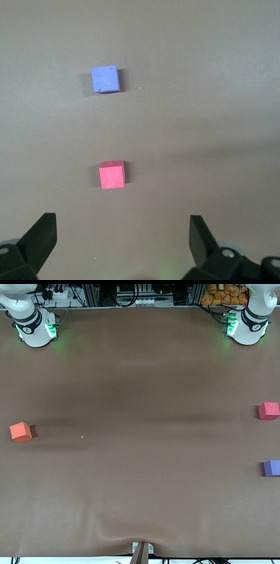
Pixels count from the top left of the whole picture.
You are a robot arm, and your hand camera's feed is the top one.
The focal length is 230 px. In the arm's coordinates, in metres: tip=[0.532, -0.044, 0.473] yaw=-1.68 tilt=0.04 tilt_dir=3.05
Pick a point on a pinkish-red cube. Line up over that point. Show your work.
Pinkish-red cube: pixel (112, 174)
Where the gripper would land: (134, 143)
Offset right in the picture ≈ -0.056 m
Offset up in the picture ≈ -0.073 m
Picture right, in the arm's axes = (cos(yaw), sin(yaw)) = (cos(-1.68), sin(-1.68)) = (-0.109, -0.994)
Picture up, in the arm's axes = (-sin(yaw), cos(yaw)) = (0.994, -0.109)
Move = offset right × picture right + offset up × picture up = -0.056 × (-0.109, -0.994) + (-0.073) × (0.994, -0.109) = (-0.066, 0.064) m
New position = tip + move = (0.532, -0.044) + (-0.066, 0.064) = (0.466, 0.020) m
Length of the move = √((-0.066)² + 0.064²) = 0.092 m
Lined up before moving (within 0.02 m)? 0.092 ≥ 0.02, so no
